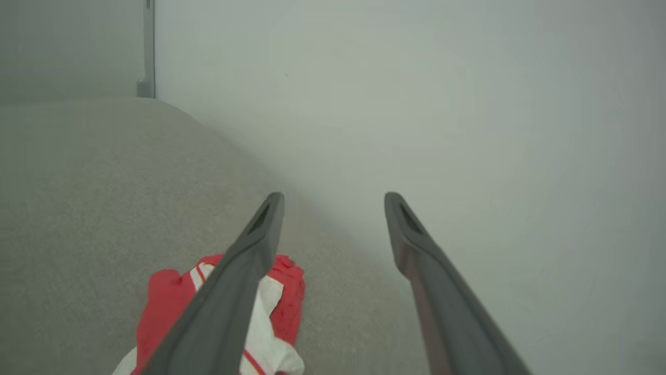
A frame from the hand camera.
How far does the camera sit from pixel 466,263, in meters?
0.486 m.
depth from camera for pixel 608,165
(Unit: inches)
13.4 in.
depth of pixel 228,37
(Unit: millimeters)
655 mm.
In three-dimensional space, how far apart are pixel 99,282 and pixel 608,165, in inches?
26.0 in.
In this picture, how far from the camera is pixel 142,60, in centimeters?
87.9 cm.
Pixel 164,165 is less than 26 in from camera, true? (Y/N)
Y.
